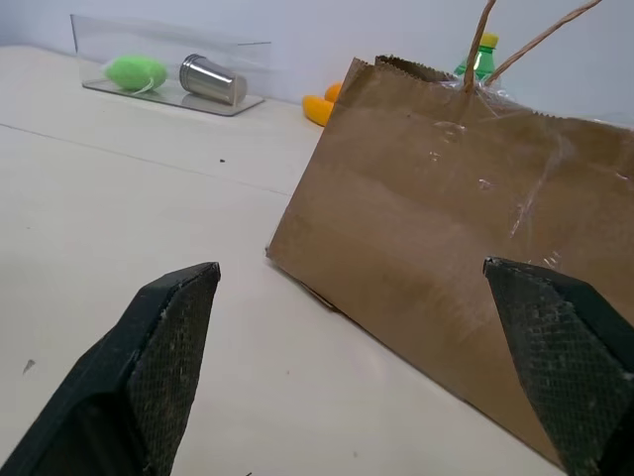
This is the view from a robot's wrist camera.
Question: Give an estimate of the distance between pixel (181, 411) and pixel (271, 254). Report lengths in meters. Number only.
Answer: 0.173

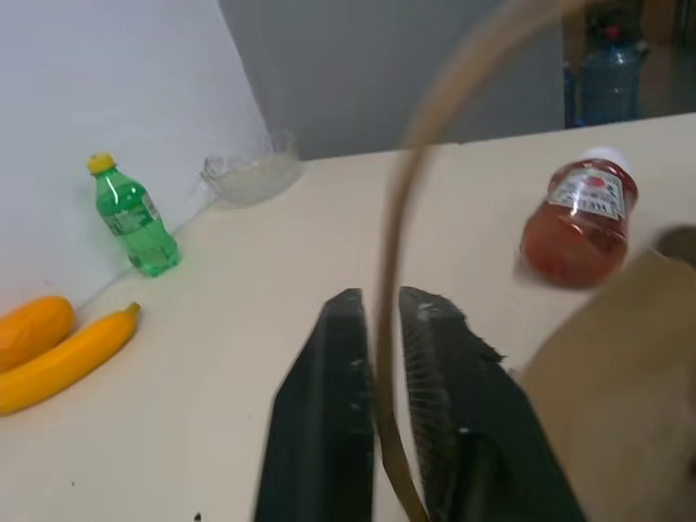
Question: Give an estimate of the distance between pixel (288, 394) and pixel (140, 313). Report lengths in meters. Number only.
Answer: 0.489

